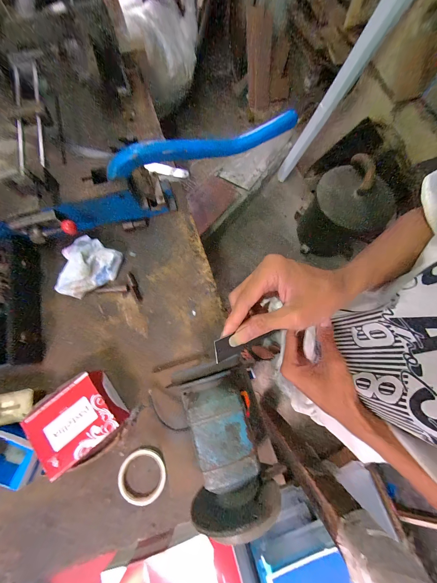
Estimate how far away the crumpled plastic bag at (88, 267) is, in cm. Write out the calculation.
Edges: (98, 239), (77, 299)
Actual size ≈ 15.5 cm
Size in the image = sqrt((98 - 77)^2 + (299 - 239)^2) = 64 px
Focal length ≈ 220 px
Depth = focal length * actual size / size in the image = 220 * 15.5 / 64 = 53.3 cm
